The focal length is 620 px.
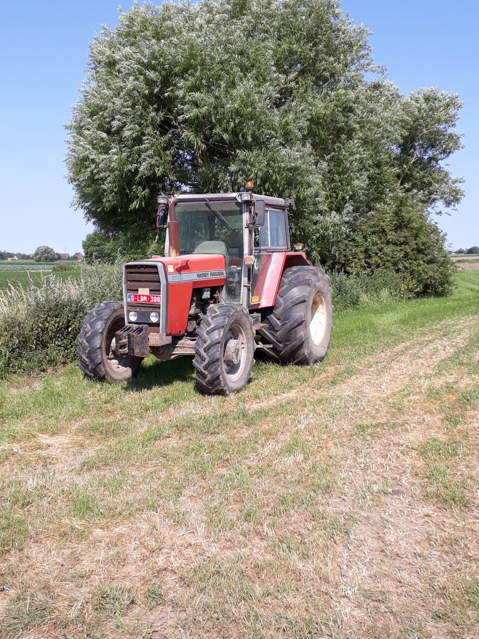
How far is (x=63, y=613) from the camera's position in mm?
3130

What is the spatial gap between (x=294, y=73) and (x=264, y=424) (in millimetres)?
14441

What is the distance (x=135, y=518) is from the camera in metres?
4.20

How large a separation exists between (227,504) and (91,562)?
111 centimetres

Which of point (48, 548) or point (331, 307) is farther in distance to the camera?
point (331, 307)

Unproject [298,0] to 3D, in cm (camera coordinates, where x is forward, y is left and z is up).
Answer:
(1906, -181, 973)

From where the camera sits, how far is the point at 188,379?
841 centimetres

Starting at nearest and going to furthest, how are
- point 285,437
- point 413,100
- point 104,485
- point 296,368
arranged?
point 104,485 → point 285,437 → point 296,368 → point 413,100

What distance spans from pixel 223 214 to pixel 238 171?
7783 millimetres

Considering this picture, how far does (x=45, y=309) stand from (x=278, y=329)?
3729mm

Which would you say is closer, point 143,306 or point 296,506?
point 296,506

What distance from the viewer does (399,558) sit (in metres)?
3.67

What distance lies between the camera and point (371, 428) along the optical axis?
19.9ft

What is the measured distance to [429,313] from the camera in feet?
52.1

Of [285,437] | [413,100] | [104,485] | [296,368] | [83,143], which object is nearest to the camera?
[104,485]

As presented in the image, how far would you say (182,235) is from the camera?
27.9 feet

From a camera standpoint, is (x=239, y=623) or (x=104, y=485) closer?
(x=239, y=623)

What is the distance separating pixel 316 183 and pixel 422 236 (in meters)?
5.28

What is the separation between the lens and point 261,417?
6.56 meters

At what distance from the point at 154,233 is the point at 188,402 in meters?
11.2

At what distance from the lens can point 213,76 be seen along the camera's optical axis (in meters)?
15.0

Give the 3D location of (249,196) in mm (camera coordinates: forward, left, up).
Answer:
(7964, -125, 1579)

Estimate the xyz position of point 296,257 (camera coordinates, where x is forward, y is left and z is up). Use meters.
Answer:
(10.06, -0.92, 1.01)
